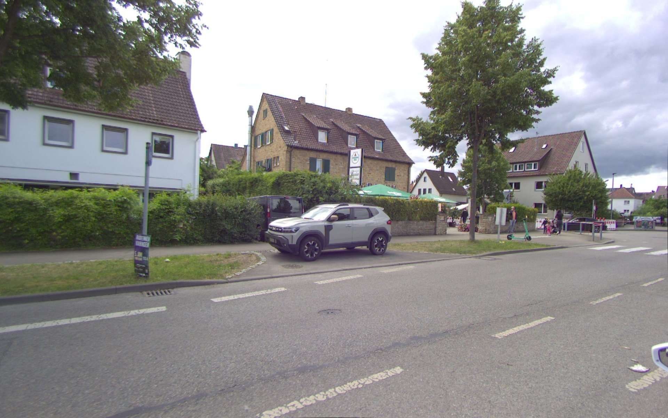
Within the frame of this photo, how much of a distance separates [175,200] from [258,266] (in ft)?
19.8

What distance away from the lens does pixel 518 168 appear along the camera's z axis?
50409mm

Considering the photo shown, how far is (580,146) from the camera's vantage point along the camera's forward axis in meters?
48.8

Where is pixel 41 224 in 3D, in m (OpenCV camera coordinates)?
(-8.62, 0.37, 10.00)

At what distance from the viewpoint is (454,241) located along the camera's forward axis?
49.0 feet

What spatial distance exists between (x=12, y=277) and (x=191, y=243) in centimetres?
571

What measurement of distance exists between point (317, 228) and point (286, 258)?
124 centimetres

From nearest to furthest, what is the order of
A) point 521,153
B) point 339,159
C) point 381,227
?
point 381,227
point 339,159
point 521,153

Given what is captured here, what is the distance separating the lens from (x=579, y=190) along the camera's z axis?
40226 mm

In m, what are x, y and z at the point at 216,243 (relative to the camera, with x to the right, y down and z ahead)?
(-4.27, 1.09, 12.17)

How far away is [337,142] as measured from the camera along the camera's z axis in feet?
110

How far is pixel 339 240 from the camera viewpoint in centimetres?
1056

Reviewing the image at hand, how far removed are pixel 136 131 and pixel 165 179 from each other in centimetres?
308

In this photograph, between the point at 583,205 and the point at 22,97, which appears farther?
the point at 583,205

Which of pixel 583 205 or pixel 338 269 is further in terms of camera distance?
pixel 583 205

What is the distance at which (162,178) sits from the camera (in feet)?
69.9

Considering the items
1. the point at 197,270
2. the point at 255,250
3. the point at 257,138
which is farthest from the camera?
the point at 257,138

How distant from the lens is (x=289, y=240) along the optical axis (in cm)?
970

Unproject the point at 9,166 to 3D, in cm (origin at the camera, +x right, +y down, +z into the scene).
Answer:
(-1602, -210, 1679)

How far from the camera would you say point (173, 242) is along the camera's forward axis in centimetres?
1204

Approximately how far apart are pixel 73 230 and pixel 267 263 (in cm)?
656

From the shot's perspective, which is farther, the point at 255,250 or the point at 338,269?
the point at 255,250

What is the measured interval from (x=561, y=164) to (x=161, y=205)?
164ft
